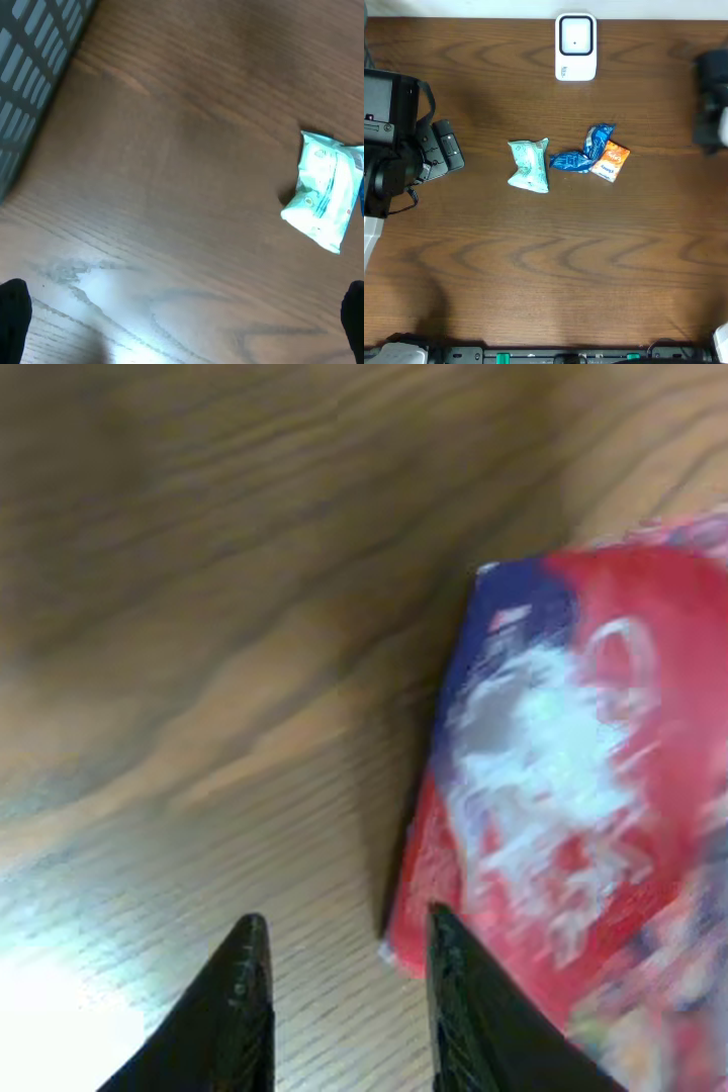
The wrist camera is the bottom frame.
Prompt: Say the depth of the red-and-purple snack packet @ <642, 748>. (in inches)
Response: Approximately 5.5 inches.

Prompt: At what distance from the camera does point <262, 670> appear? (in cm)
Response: 19.2 centimetres.

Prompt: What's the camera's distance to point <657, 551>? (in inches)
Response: About 5.8 inches from the camera.

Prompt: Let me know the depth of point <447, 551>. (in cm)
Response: Approximately 21.5 centimetres.

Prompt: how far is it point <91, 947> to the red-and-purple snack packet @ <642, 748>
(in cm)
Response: That's roughly 14.9 centimetres.

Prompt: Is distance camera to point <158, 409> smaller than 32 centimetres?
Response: Yes.

